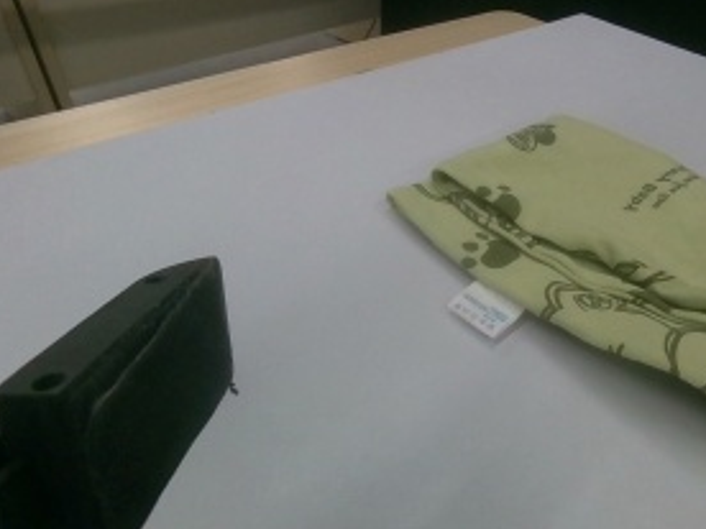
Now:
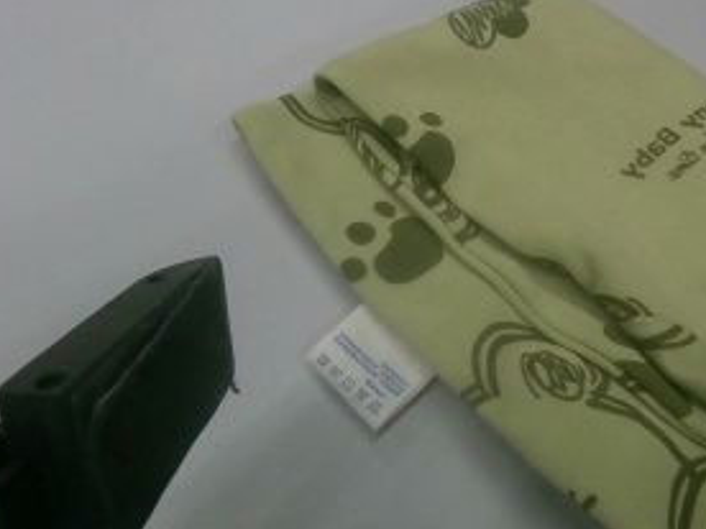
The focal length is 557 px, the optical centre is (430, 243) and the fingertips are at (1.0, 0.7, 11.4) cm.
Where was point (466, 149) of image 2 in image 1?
[527, 202]
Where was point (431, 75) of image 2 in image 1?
[500, 167]
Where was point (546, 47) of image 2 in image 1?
[568, 148]
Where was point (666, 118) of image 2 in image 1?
[647, 178]
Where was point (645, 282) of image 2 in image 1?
[644, 255]
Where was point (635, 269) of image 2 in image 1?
[637, 250]
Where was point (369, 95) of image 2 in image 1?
[466, 177]
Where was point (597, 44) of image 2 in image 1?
[599, 144]
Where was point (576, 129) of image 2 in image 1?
[592, 188]
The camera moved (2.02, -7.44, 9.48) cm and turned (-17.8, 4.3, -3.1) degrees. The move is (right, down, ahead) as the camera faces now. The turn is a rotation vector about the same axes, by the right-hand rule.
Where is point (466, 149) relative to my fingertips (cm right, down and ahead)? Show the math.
Match in image 1: (527, 202)
Lens distortion: small
Without the rotation = (527, 202) rotated by (17.8, -4.3, 3.1) degrees = (497, 24)
Disparity in y = 24 - 149 = -125 px
Pixels from centre = 24 - 243 = -219 px
Depth = (focal length * move down - pixels from centre * move ahead) / disparity = (557 * (-7.44) - (-219) * 9.48) / (-125) = (-4144.08 - (-2076.12)) / (-125) = -2067.96 / (-125) = 16.5 cm
Right of the camera = (x - centre x) * depth / focal length = (466 - 430) * 16.5 / 557 = 1.1 cm
Down from the camera = (y - centre y) * depth / focal length = (149 - 243) * 16.5 / 557 = -2.8 cm
Offset = (right, down, depth) - fingertips = (1.1, -2.8, 16.5) - (1.0, 0.7, 11.4) = (0.1, -3.5, 5.1) cm
Is that point where the fingertips would close? no
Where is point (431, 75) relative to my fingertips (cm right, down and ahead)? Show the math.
Match in image 1: (500, 167)
Lens distortion: small
Without the rotation = (500, 167) rotated by (17.8, -4.3, 3.1) degrees = (472, -19)
Disparity in y = -19 - 75 = -94 px
Pixels from centre = -19 - 243 = -262 px
Depth = (focal length * move down - pixels from centre * move ahead) / disparity = (557 * (-7.44) - (-262) * 9.48) / (-94) = (-4144.08 - (-2483.76)) / (-94) = -1660.32 / (-94) = 17.7 cm
Right of the camera = (x - centre x) * depth / focal length = (431 - 430) * 17.7 / 557 = 0.0 cm
Down from the camera = (y - centre y) * depth / focal length = (75 - 243) * 17.7 / 557 = -5.3 cm
Offset = (right, down, depth) - fingertips = (0.0, -5.3, 17.7) - (1.0, 0.7, 11.4) = (-1.0, -6.0, 6.3) cm
Is that point where the fingertips would close? no
